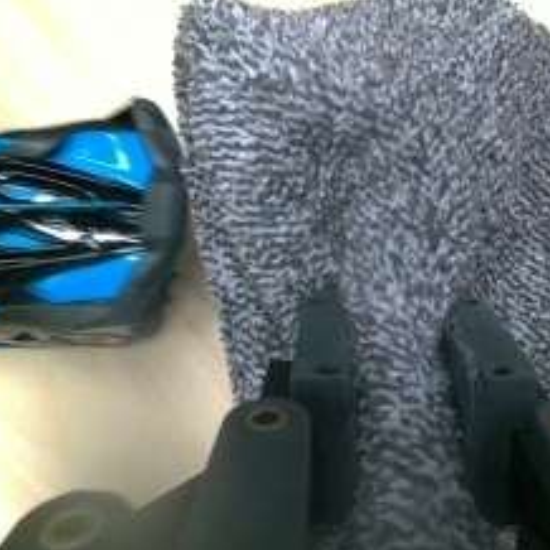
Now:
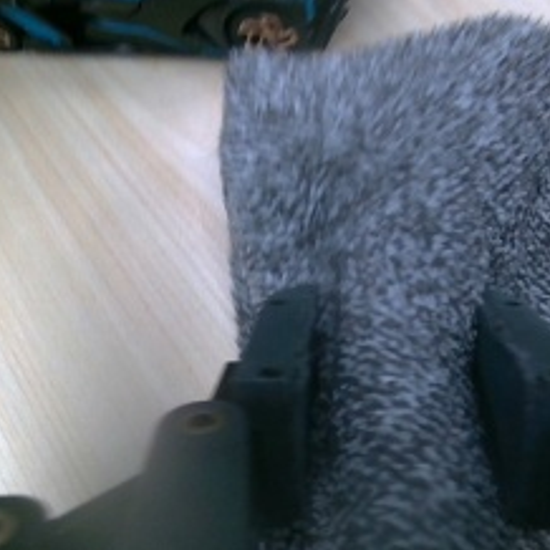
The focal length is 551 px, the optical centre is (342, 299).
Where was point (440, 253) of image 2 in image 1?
moved
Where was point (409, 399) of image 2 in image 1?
moved
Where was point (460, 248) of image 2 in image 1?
moved
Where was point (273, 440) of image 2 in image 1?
on the gripper
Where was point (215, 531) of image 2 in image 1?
on the gripper
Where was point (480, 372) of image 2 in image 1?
on the gripper
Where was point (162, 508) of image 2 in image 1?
on the gripper
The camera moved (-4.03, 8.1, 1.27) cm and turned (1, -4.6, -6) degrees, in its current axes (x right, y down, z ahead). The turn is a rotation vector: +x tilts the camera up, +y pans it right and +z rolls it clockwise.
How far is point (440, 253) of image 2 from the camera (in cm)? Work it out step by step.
In image 1: it moved, so can't triangulate
Depth by eye ≈ 9.1 cm
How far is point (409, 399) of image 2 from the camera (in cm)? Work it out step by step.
In image 1: it moved, so can't triangulate
Depth by eye ≈ 7.9 cm
